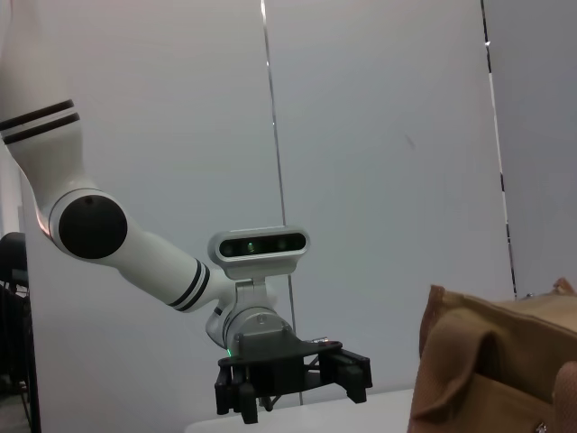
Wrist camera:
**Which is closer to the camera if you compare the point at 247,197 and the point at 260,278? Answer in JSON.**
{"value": "point at 260,278"}

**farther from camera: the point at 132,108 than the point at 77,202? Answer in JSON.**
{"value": true}

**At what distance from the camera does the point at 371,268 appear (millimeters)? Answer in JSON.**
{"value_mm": 940}

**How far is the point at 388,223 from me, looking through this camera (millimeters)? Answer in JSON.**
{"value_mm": 950}

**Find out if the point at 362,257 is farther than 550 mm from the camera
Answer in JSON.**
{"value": true}

